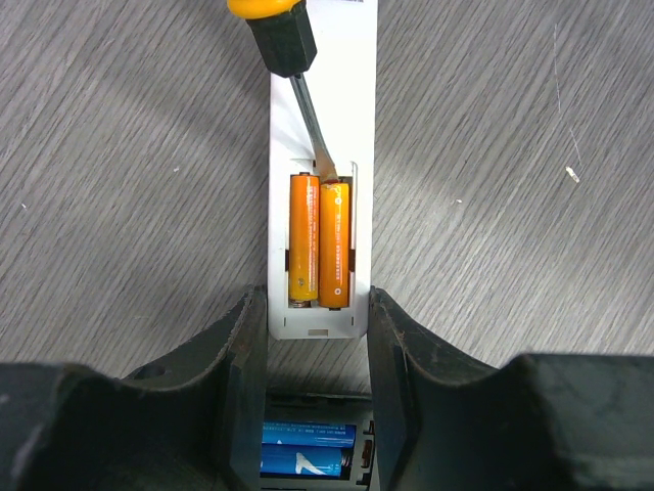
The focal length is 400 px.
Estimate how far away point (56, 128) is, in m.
0.140
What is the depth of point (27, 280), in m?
0.140
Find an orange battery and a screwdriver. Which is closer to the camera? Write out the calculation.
Orange battery: at (334, 194), depth ≈ 13.6 cm
Screwdriver: at (280, 25), depth ≈ 8.7 cm
Depths: 8.7 < 13.6
Closer: screwdriver
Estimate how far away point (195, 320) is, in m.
0.150
